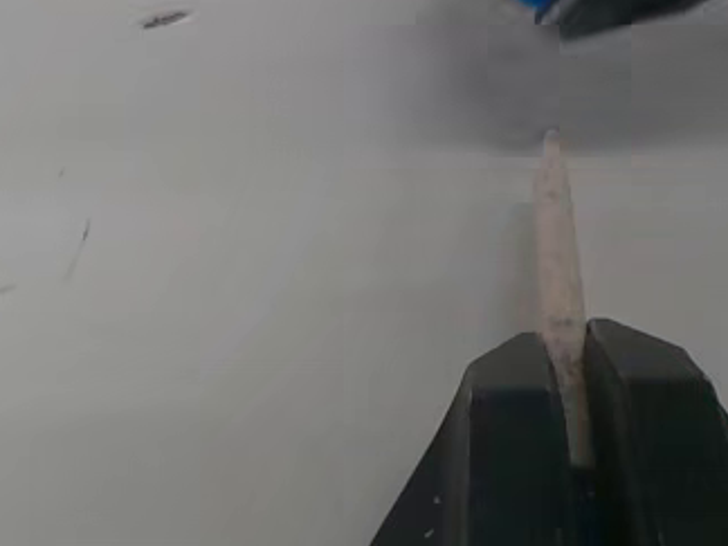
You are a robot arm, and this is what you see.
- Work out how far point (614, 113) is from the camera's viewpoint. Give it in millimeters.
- ~139 mm.
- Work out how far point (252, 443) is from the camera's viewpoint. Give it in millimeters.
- ~115 mm.
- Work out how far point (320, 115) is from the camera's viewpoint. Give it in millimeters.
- ~146 mm.
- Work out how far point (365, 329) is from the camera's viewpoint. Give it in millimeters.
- ~122 mm.
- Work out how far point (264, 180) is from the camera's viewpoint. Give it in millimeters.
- ~139 mm.
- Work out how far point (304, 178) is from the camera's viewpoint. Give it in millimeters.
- ~139 mm.
